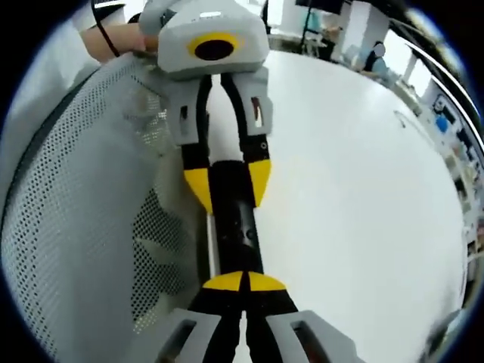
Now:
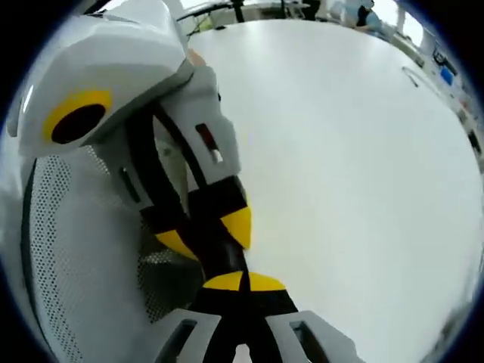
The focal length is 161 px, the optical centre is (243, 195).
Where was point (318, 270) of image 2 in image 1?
[310, 242]
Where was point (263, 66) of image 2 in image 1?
[278, 90]
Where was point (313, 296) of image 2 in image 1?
[306, 267]
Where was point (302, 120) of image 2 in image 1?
[303, 133]
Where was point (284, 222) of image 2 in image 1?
[284, 198]
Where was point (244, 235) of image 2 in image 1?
[259, 187]
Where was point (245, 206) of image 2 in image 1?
[268, 158]
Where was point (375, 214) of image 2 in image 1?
[356, 207]
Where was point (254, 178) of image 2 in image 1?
hidden
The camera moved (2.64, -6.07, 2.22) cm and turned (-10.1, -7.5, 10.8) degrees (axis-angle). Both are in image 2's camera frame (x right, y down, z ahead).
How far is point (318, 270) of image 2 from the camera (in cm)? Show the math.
In image 1: (310, 242)
Lens distortion: too large to triangulate
Depth by eye ≈ 12.2 cm
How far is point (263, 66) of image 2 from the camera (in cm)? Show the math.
In image 1: (278, 90)
Lens distortion: too large to triangulate
Depth by eye ≈ 20.8 cm
